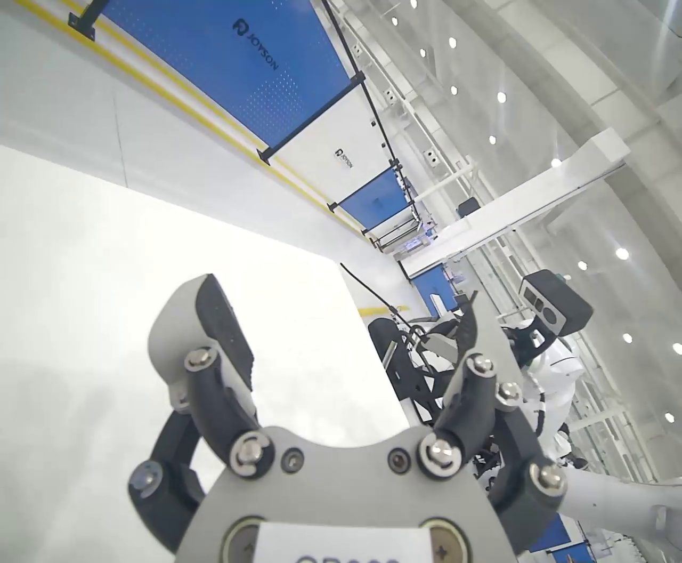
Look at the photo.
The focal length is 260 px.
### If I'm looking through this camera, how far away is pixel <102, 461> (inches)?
7.3 in

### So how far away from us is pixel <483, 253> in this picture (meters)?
5.970 m

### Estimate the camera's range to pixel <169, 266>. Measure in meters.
0.328 m

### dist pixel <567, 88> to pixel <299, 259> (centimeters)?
509.7 cm

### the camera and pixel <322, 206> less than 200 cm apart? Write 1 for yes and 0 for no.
0

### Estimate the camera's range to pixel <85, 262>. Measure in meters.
0.243 m

